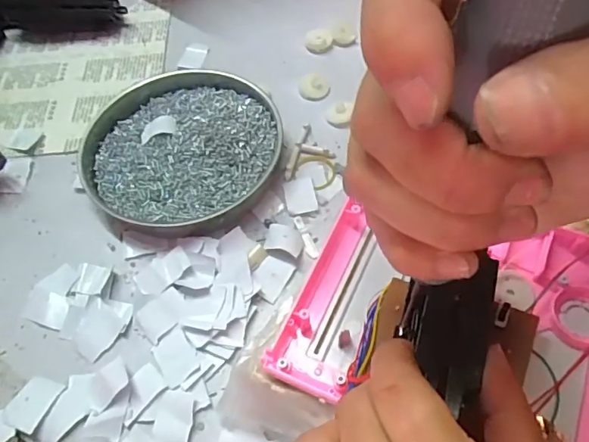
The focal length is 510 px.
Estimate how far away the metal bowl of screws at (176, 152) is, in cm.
36.4
